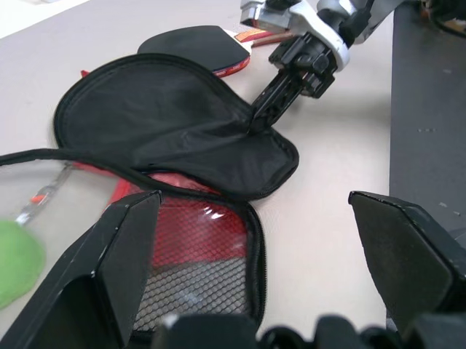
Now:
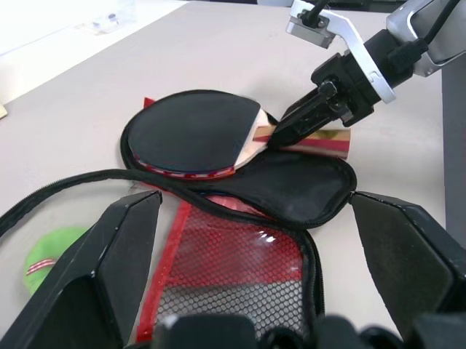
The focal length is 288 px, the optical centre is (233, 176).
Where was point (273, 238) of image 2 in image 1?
[217, 215]
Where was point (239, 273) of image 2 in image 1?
[181, 252]
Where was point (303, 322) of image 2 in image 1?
[245, 299]
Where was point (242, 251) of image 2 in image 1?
[185, 229]
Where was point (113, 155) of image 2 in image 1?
[45, 133]
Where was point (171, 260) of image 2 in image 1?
hidden
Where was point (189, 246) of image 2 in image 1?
hidden
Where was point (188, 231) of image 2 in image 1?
hidden
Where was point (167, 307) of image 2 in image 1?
hidden
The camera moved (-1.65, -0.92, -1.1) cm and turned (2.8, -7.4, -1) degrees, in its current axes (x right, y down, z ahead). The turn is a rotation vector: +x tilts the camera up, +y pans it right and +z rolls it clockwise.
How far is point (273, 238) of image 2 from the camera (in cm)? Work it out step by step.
Same point in image 1: (217, 215)
Lens distortion: small
With the camera's turn undone = (217, 215) rotated by (-2.8, 7.4, 1) degrees = (253, 230)
Shift in x = 253 - 273 = -20 px
Pixels from centre = 253 - 233 = 20 px
Depth = (focal length × move right - pixels from centre × move ahead) / shift = (288 × (-1.65) - 20 × (-1.1)) / (-20) = (-475.2 - (-22)) / (-20) = -453.2 / (-20) = 22.7 cm
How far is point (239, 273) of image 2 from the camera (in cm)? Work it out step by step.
Same point in image 1: (181, 252)
Lens distortion: small
With the camera's turn undone = (181, 252) rotated by (-2.8, 7.4, 1) degrees = (217, 265)
Shift in x = 217 - 239 = -22 px
Pixels from centre = 217 - 233 = -16 px
Depth = (focal length × move right - pixels from centre × move ahead) / shift = (288 × (-1.65) - (-16) × (-1.1)) / (-22) = (-475.2 - 17.6) / (-22) = -492.8 / (-22) = 22.4 cm
